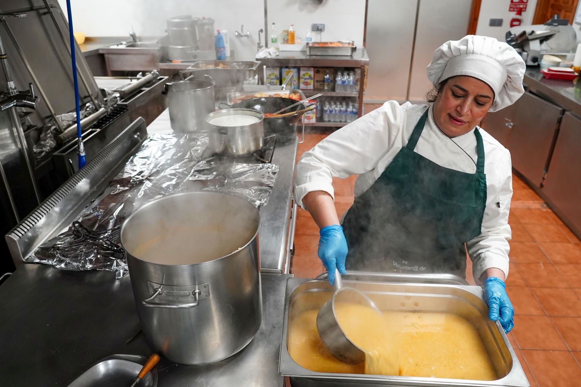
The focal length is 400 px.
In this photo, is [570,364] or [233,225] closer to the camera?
[233,225]

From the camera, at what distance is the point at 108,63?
487cm

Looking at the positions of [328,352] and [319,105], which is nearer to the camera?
[328,352]

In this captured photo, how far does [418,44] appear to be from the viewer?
6.08m

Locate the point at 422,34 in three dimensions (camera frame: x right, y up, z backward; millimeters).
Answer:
(1964, 2359, -6015)

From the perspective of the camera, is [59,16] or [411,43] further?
[411,43]

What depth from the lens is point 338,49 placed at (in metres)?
4.74

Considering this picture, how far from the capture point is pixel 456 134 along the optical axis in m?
1.48

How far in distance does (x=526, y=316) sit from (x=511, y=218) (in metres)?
1.28

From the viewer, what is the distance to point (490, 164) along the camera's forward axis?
149 centimetres

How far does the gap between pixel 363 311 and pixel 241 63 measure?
11.1ft

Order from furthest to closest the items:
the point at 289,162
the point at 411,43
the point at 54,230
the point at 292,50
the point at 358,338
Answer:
the point at 411,43
the point at 292,50
the point at 289,162
the point at 54,230
the point at 358,338

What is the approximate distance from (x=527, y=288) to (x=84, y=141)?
2883 millimetres

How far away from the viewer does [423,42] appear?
607 centimetres

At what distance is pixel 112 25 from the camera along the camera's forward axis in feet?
17.3

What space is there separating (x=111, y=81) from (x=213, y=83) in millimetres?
1463

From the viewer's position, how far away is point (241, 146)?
1955mm

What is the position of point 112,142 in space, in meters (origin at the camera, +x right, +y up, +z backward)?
(-0.88, 0.25, -1.99)

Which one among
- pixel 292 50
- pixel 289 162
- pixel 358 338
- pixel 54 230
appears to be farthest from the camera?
pixel 292 50

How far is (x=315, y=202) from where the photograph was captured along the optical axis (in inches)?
55.2

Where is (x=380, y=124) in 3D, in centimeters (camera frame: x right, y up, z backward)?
(34, 26, -151)

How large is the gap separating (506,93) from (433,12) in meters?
5.08

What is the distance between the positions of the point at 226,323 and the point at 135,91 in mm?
2529
